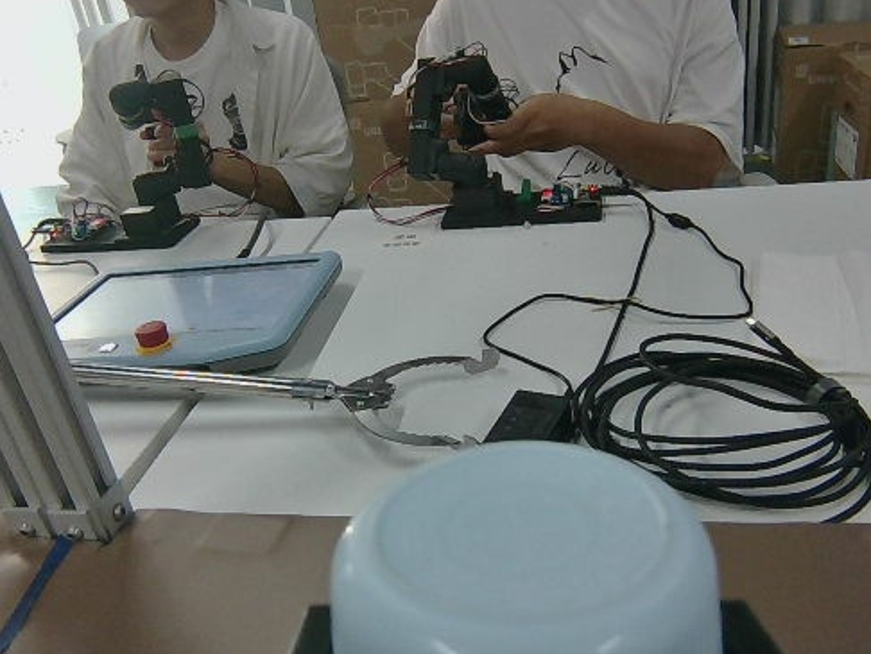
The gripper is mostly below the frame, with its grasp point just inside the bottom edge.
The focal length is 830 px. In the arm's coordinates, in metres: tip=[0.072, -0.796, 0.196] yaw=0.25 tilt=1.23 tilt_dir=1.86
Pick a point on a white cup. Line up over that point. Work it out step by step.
White cup: at (527, 624)
Spot straight below the gripper: (523, 642)
Error right in the picture ≈ 0.002 m
Error up in the picture ≈ -0.040 m, ignoring height (the point only appears above the landing spot because of the viewpoint)
Picture right, in the arm's axes = (cos(yaw), sin(yaw)) = (cos(0.25), sin(0.25)) = (0.969, 0.247)
Picture up, in the arm's axes = (-sin(yaw), cos(yaw)) = (-0.247, 0.969)
Move = error right * picture right + error up * picture up = 0.002 * (0.969, 0.247) + (-0.040) * (-0.247, 0.969) = (0.012, -0.038) m
New position = tip + move = (0.072, -0.796) + (0.012, -0.038) = (0.084, -0.834) m
Distance to move = sqrt(0.012^2 + (-0.038)^2) = 0.040 m
Already lined up (within 0.02 m)? 0.040 >= 0.02, so no
